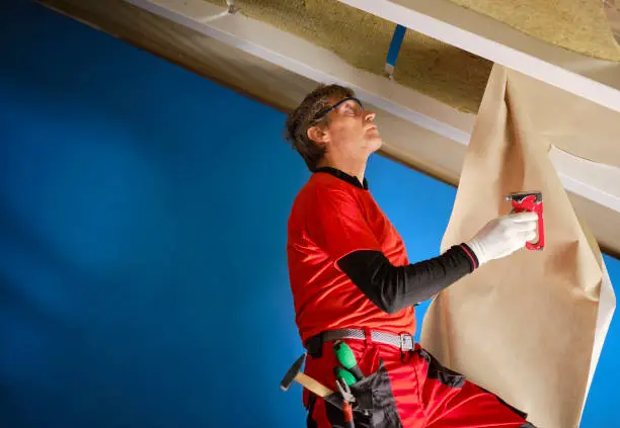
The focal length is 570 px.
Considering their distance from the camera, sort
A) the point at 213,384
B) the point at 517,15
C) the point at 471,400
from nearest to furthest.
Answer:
the point at 517,15
the point at 471,400
the point at 213,384

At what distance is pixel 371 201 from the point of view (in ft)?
4.30

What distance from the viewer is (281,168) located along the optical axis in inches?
74.1

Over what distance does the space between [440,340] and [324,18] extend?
89cm

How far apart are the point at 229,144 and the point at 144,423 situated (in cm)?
91

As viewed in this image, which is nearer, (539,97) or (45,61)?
(539,97)

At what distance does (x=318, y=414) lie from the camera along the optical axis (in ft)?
3.95

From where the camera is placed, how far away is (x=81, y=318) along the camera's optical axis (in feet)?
5.74

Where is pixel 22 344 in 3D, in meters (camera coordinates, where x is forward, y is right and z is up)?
(1.72, -0.87, -0.40)

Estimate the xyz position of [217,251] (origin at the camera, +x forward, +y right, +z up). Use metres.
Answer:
(1.81, -0.30, -0.12)

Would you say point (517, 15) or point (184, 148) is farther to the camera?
point (184, 148)

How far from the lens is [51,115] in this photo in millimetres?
1877

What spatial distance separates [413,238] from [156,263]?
0.84 m

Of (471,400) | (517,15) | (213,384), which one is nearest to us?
(517,15)

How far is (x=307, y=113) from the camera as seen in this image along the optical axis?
1453mm

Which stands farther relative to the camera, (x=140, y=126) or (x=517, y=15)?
(x=140, y=126)

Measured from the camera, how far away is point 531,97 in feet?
4.25

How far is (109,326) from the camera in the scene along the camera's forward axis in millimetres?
1751

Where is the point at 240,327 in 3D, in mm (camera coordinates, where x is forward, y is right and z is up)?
(1774, -218, -356)

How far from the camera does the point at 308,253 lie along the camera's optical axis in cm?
122

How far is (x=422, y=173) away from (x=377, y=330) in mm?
876

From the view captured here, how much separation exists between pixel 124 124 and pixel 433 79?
1035 millimetres

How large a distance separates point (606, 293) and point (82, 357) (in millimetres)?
1457
